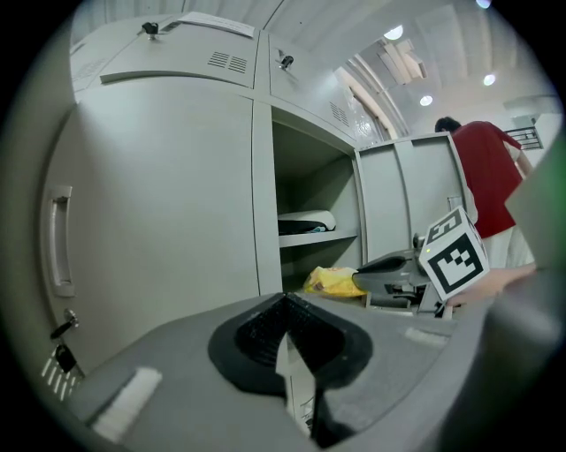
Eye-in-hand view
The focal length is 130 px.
(1) How far into the scene is the packet at 333,282, counting from the camera? Reply in plain English.
Solution: Depth: 201 millimeters.
(2) Range to the point at 364,225? Reply in plain English.
Solution: The camera is 311 millimeters from the point at 364,225.
(3) The point at 389,261 is less than 80 millimeters from camera, true? (yes/no)
Solution: no
